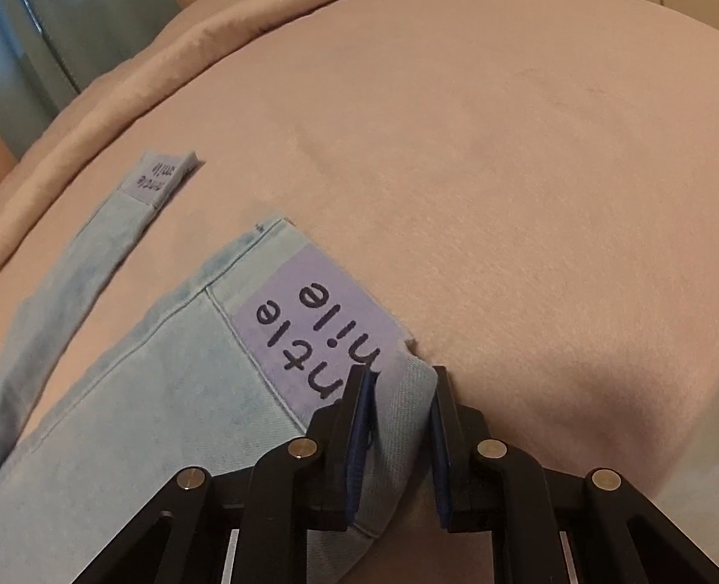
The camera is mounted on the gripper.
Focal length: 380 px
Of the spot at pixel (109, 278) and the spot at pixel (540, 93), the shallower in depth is the spot at pixel (540, 93).
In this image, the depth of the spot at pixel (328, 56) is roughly 0.316 meters.
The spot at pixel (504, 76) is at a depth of 0.209 meters.
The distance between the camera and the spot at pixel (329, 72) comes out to 0.288 meters.
